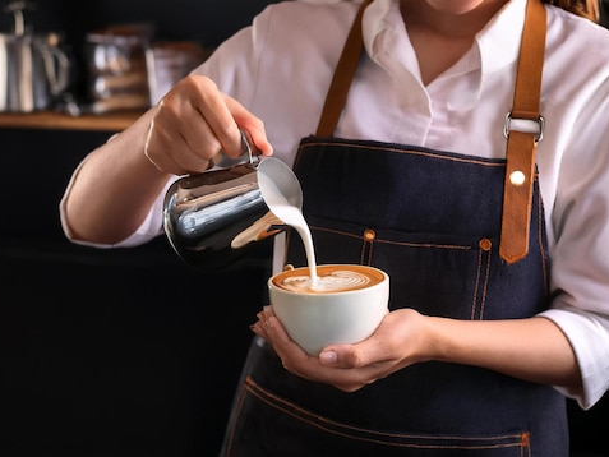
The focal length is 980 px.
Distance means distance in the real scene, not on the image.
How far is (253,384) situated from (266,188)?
42 cm

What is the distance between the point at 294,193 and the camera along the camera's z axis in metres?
1.22

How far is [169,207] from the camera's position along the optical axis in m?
1.18

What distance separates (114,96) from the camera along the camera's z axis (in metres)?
2.89

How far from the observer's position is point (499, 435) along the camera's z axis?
1370 mm

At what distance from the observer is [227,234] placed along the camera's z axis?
3.82 ft

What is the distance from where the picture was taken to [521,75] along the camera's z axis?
4.43ft

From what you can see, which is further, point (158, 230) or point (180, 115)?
point (158, 230)

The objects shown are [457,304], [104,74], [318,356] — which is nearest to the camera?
[318,356]

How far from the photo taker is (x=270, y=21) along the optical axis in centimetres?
153

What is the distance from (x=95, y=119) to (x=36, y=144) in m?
0.38

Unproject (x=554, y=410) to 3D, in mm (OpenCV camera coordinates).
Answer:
(362, 263, 1429)

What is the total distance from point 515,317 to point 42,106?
196 centimetres

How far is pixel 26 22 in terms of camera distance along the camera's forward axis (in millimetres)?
3087

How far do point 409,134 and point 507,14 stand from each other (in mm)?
213

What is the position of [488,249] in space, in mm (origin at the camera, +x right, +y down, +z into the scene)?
(251, 29, 1346)

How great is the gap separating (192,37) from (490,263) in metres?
1.93

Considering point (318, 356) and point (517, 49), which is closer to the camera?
point (318, 356)

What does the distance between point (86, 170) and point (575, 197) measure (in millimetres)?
690

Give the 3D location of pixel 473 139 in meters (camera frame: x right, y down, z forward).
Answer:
(0.23, -0.12, 1.37)

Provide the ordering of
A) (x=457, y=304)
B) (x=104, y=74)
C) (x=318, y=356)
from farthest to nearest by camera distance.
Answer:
(x=104, y=74) → (x=457, y=304) → (x=318, y=356)

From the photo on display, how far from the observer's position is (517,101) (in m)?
1.34
